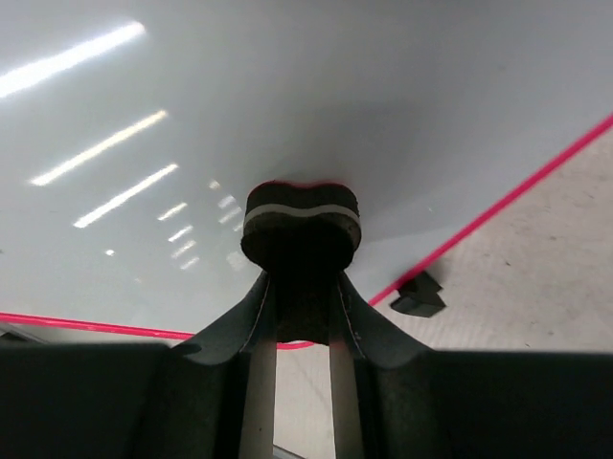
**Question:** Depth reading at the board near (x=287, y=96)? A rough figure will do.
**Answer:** 11 centimeters

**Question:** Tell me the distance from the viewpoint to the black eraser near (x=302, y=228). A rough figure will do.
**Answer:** 12 centimeters

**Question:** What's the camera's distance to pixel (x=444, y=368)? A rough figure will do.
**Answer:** 3 centimeters

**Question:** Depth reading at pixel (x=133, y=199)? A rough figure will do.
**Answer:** 13 centimeters

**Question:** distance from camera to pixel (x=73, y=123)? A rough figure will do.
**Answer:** 11 centimeters

